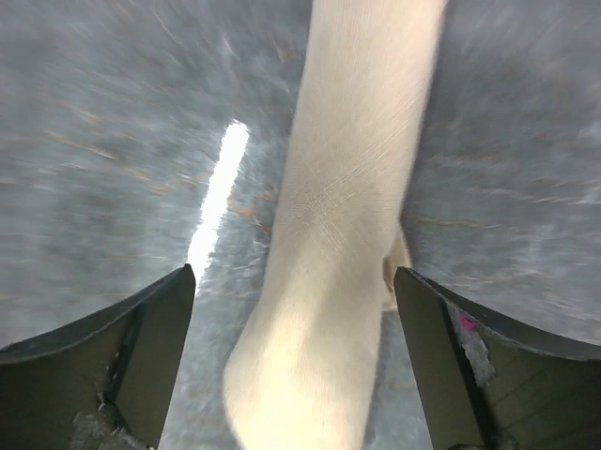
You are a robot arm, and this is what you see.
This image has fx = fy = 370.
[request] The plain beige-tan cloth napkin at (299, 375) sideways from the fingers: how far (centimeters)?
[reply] right 0.2
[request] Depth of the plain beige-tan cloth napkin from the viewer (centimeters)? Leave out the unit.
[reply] 19.6
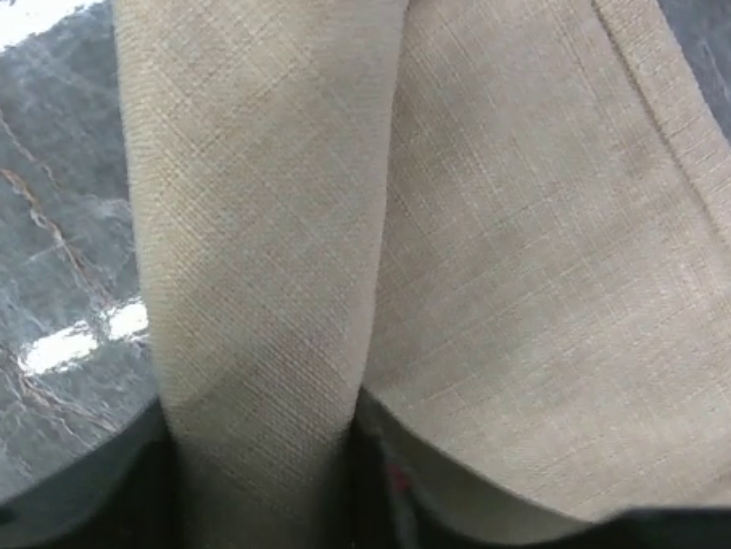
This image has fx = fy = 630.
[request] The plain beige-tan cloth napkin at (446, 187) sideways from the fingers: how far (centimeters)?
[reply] right 4.0
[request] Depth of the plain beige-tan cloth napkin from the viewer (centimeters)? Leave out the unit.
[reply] 13.7
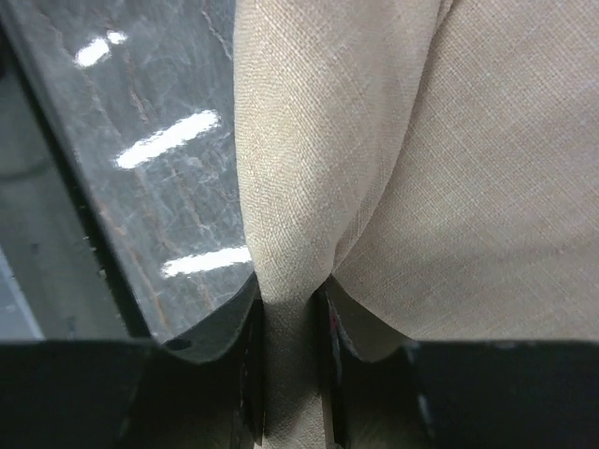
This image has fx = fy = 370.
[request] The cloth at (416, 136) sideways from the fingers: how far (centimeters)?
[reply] right 4.0
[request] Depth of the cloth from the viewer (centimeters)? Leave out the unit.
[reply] 11.5
